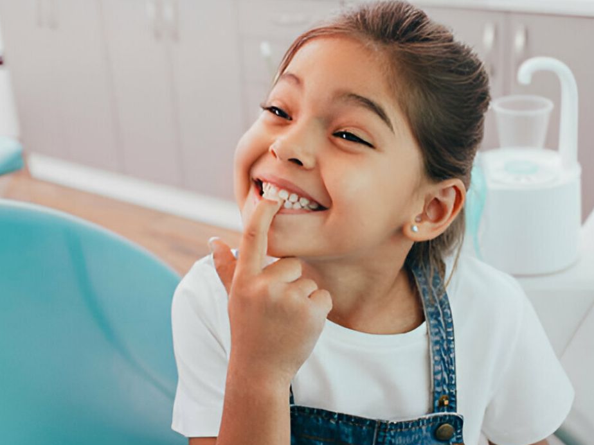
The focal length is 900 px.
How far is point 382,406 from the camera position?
0.99m

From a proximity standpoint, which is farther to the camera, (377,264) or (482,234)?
(482,234)

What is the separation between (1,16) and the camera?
3.72 meters

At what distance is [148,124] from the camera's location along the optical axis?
3.35 metres

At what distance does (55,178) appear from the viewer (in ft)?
12.8

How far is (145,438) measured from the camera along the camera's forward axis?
1.06 m

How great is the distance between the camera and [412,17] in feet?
2.97

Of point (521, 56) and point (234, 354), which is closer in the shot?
point (234, 354)

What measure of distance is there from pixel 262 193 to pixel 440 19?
5.69 feet

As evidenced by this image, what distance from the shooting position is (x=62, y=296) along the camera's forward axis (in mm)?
1021

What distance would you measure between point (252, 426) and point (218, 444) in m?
0.05

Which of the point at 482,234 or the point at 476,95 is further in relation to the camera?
the point at 482,234

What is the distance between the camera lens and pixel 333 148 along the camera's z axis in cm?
85

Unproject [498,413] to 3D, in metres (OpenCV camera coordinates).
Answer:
(0.23, 0.22, 1.02)

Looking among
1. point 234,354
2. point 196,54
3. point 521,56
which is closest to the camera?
point 234,354

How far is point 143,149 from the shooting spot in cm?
342

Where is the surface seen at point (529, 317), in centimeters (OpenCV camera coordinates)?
(27, 11, 103)

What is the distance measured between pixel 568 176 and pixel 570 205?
49 mm

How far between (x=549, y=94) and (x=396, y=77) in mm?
1628

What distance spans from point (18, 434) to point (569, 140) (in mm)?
1044

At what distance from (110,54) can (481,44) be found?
5.06 ft

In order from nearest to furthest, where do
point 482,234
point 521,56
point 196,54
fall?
point 482,234 → point 521,56 → point 196,54

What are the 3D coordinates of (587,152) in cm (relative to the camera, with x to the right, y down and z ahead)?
(77, -19, 238)
